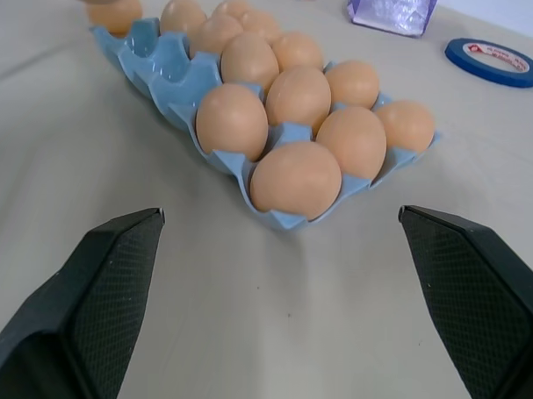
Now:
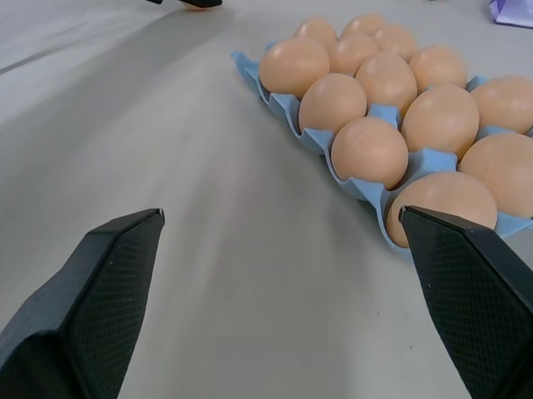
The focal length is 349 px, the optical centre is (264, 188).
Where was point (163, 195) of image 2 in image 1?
[7, 179]
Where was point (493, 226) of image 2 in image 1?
[338, 189]
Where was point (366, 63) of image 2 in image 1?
[232, 43]
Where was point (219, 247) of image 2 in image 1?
[75, 231]
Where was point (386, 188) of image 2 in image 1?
[249, 160]
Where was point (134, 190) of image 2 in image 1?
out of view
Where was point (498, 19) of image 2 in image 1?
[354, 20]
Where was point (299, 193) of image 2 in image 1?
[168, 171]
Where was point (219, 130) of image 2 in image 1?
[79, 109]
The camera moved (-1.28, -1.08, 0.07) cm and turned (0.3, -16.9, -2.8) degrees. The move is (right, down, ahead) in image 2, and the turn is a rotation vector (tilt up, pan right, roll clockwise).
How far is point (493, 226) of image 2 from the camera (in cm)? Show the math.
Match in image 1: (338, 189)
Lens distortion: small
Corrected for the turn = (338, 189) rotated by (-0.3, 16.9, 2.8) degrees = (456, 198)
Shift in x = 456 - 493 = -37 px
Pixels from centre = 456 - 264 = 192 px
Depth = (focal length · move right - pixels from centre · move ahead) / shift = (349 · (-1.28) - 192 · 0.07) / (-37) = (-446.72 - 13.44) / (-37) = -460.16 / (-37) = 12.4 cm
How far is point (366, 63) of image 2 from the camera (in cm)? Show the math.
Match in image 1: (232, 43)
Lens distortion: small
Corrected for the turn = (232, 43) rotated by (-0.3, 16.9, 2.8) degrees = (343, 43)
Shift in x = 343 - 366 = -23 px
Pixels from centre = 343 - 264 = 79 px
Depth = (focal length · move right - pixels from centre · move ahead) / shift = (349 · (-1.28) - 79 · 0.07) / (-23) = (-446.72 - 5.53) / (-23) = -452.25 / (-23) = 19.7 cm
